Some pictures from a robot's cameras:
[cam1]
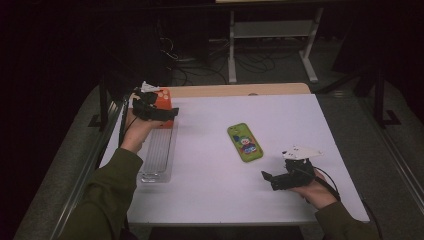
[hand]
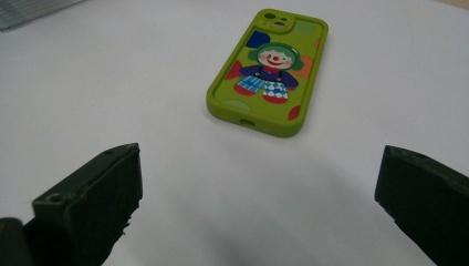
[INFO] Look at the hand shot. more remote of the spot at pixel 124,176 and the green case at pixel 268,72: The green case at pixel 268,72.
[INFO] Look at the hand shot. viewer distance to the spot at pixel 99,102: 0.195 m.
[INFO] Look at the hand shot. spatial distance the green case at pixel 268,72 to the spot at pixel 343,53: 0.087 m.
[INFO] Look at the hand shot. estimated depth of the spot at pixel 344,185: 0.151 m.
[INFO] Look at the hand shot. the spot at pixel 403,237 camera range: 0.133 m.
